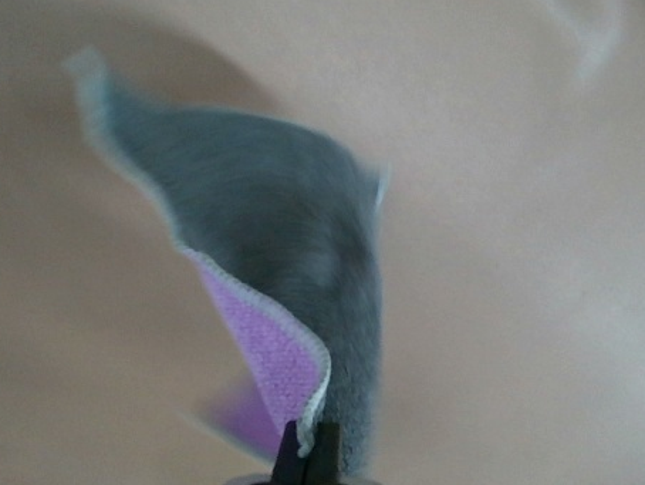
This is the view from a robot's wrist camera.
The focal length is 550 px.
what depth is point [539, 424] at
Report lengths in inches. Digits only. 33.8
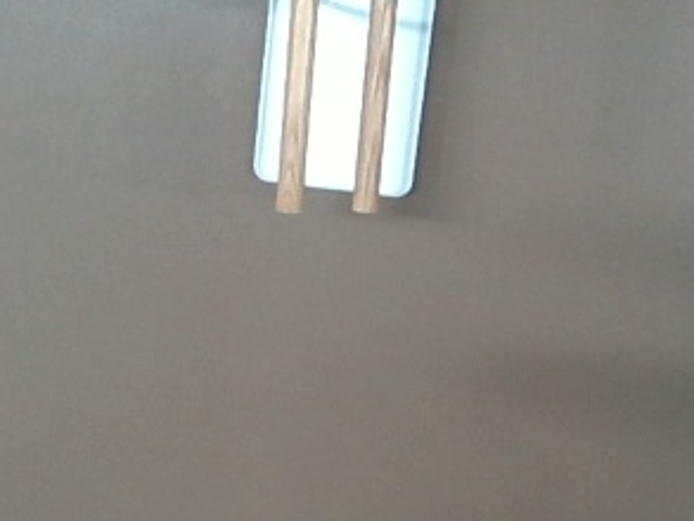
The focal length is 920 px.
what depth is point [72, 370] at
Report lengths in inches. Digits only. 25.6
